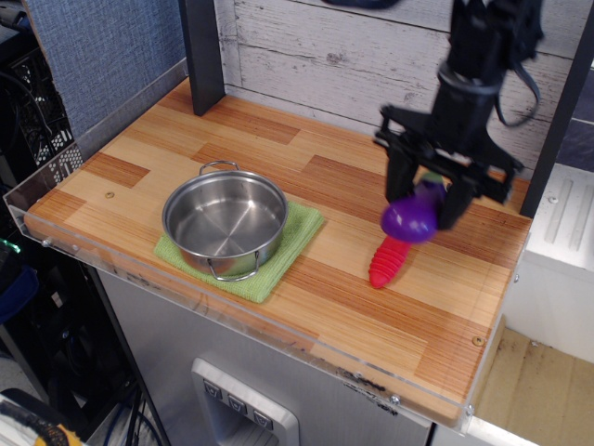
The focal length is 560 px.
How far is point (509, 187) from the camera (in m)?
0.37
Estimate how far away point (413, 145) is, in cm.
39.7
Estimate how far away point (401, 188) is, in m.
0.41
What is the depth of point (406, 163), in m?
0.39
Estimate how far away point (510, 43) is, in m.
0.32
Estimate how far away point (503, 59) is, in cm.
33.1
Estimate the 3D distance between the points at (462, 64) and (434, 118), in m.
0.04
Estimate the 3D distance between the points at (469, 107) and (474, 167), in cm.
4.4
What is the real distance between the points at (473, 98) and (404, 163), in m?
0.07
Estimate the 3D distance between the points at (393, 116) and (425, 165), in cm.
4.1
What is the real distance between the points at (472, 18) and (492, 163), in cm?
9.0
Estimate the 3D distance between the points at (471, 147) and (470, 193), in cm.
3.0
